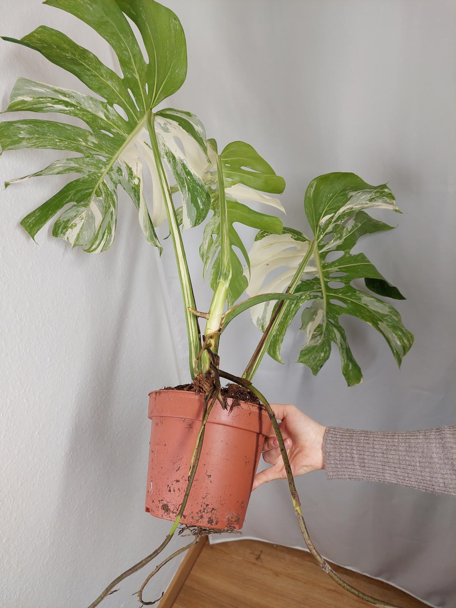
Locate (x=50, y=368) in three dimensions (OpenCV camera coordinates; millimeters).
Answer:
(-356, 129, 864)

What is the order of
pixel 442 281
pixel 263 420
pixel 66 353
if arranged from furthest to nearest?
pixel 442 281 → pixel 66 353 → pixel 263 420

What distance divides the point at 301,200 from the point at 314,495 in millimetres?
953

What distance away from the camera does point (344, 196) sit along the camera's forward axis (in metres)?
0.97

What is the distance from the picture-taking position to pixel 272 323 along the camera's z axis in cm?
89

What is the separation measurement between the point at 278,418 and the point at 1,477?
0.53m

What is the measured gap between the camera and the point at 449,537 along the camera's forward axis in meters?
1.23

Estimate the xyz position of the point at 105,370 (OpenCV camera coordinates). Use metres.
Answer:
(-0.30, 0.16, 1.04)

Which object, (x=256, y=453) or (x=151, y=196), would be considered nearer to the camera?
(x=256, y=453)

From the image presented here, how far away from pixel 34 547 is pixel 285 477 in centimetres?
51

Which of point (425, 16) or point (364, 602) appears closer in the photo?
point (425, 16)

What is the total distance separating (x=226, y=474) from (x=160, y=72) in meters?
0.66

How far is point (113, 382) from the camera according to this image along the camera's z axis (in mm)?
1071

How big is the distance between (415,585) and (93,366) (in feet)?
3.85

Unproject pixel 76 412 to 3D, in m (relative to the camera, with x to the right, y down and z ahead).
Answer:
(-0.33, 0.24, 0.93)

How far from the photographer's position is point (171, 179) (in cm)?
133

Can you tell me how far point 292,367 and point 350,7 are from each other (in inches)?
39.3

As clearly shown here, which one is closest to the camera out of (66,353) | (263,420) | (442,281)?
(263,420)

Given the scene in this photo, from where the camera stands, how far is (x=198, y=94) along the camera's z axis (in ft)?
4.06

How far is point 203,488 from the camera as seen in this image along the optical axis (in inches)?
26.6

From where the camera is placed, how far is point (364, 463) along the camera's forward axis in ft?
2.72

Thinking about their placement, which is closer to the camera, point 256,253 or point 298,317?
point 256,253

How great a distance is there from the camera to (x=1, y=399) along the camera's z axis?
0.74 m
